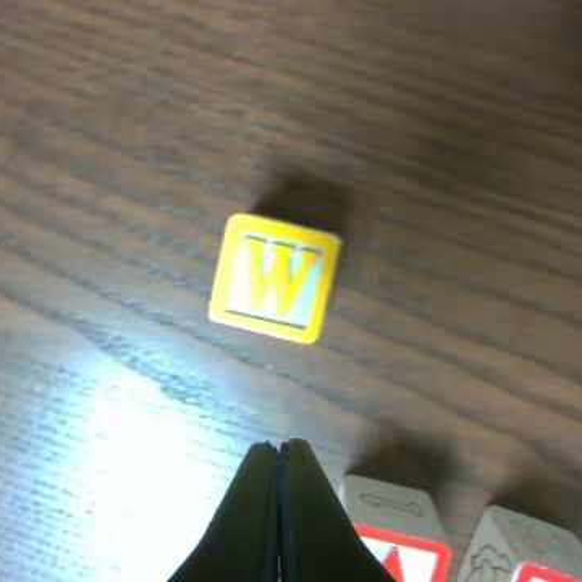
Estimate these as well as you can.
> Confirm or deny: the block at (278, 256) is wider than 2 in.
No.
